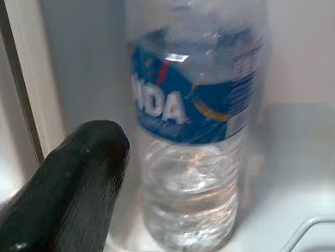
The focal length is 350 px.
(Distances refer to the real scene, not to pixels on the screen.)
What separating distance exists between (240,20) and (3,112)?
209 millimetres

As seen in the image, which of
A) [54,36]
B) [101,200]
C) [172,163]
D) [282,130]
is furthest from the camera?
[282,130]

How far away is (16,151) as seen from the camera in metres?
0.301

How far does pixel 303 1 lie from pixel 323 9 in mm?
13

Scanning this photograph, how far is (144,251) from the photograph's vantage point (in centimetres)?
21.2

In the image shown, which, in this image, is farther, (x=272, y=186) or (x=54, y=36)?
(x=272, y=186)

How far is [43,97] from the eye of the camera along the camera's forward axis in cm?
16.0

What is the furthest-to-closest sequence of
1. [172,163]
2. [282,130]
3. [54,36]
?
[282,130], [172,163], [54,36]

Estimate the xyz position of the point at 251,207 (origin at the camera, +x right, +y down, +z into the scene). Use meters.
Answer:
(0.057, 0.055, 0.236)

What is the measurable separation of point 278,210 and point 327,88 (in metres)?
0.087

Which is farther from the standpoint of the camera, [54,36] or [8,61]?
[8,61]

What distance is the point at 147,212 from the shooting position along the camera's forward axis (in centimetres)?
21.8

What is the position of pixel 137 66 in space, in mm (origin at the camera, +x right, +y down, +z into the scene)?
(-14, -28, 165)

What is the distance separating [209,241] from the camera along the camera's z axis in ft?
0.702

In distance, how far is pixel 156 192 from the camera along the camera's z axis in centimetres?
20.7

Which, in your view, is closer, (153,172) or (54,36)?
(54,36)

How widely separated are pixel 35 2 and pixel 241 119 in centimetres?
10.7

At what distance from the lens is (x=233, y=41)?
14.6cm

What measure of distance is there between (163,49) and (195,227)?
0.374ft

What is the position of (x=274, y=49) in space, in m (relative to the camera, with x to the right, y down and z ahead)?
(0.064, -0.046, 0.203)

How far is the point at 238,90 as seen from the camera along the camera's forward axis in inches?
6.33

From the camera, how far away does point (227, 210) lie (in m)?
0.215
